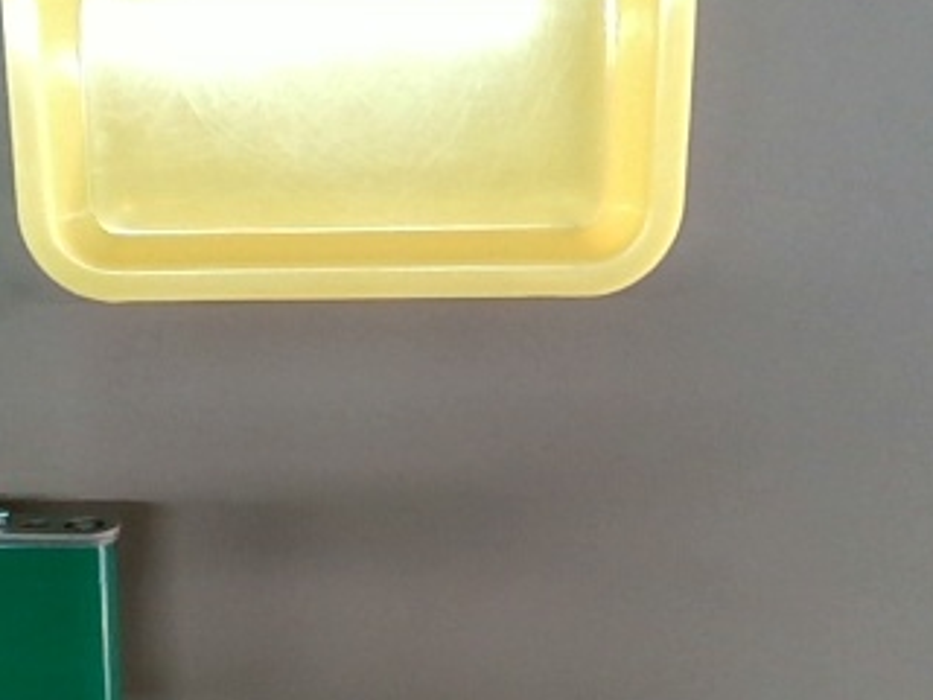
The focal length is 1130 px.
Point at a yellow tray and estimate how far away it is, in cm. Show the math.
Location: (351, 42)
Opposite edges: (4, 13), (695, 13)
Size in the image = 695 - 4 = 691 px
Actual size ~ 26.6 cm
Depth = focal length * actual size / size in the image = 1130 * 26.6 / 691 = 43.5 cm
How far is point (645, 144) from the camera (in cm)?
44.9
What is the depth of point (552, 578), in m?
0.508
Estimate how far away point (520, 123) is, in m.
0.465
